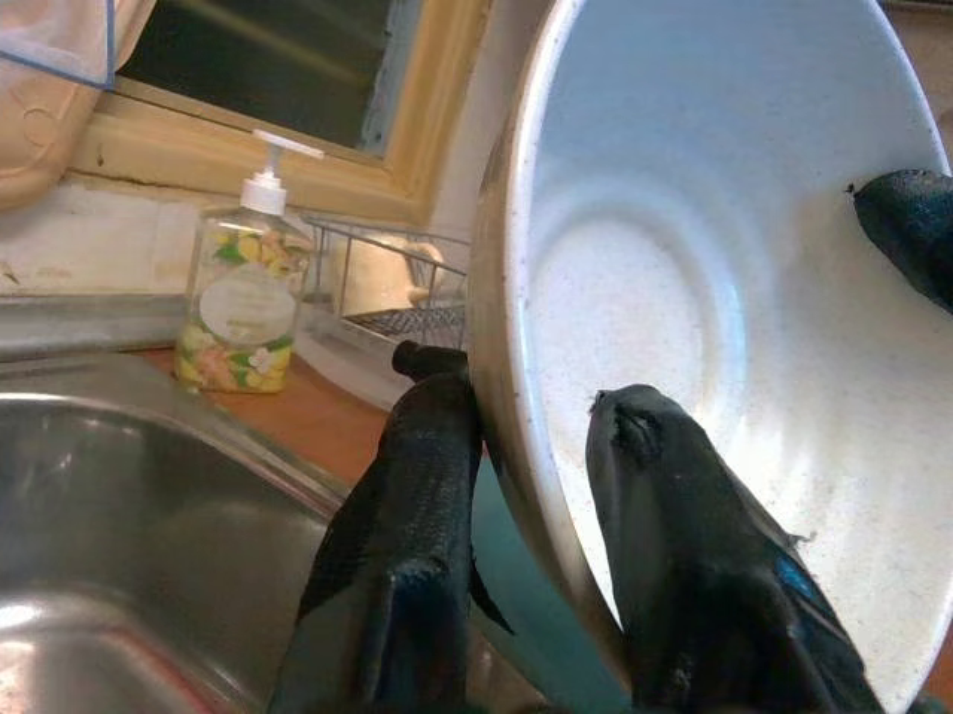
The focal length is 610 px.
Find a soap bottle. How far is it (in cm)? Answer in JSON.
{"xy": [253, 256], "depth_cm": 40.6}
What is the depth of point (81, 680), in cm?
35.3
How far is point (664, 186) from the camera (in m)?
0.16
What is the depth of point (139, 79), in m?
0.48
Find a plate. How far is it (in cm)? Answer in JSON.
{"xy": [670, 241], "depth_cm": 16.4}
